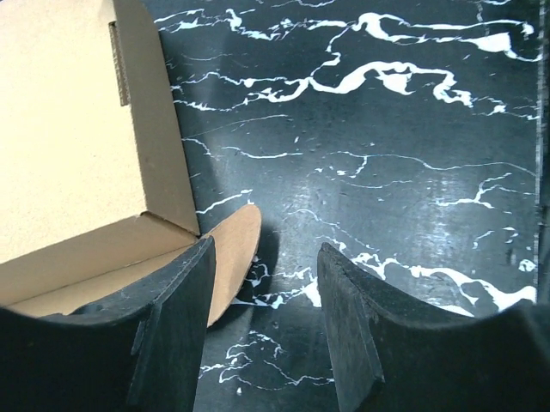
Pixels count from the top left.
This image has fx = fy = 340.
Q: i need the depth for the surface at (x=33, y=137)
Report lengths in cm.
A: 18 cm
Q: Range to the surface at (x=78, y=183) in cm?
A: 16 cm
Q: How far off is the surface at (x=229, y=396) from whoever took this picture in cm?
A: 18 cm
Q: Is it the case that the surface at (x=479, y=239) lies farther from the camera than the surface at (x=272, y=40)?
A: No
